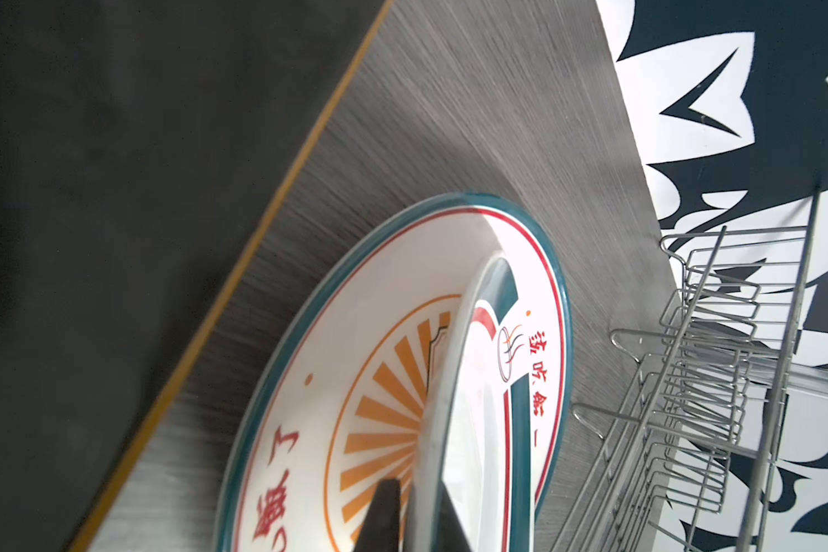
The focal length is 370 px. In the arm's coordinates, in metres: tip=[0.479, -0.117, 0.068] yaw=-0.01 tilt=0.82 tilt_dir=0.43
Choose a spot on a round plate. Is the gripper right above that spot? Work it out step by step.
Round plate: at (329, 431)
Spot straight below the gripper: (316, 440)
Offset right in the image: about 0.006 m
Offset up in the image: about 0.001 m
Image right, in the arm's axes = (cos(yaw), sin(yaw)) = (cos(-0.01), sin(-0.01)) = (1.000, -0.010)
Image up, in the arm's axes = (-sin(yaw), cos(yaw)) = (0.010, 1.000)
Move = offset right * image right + offset up * image up = 0.006 * (1.000, -0.010) + 0.001 * (0.010, 1.000) = (0.006, 0.001) m
New position = tip + move = (0.479, -0.117) + (0.006, 0.001) = (0.485, -0.116) m
Length of the move = sqrt(0.006^2 + 0.001^2) = 0.006 m
Lined up (within 0.02 m)? 0.006 < 0.02, so yes
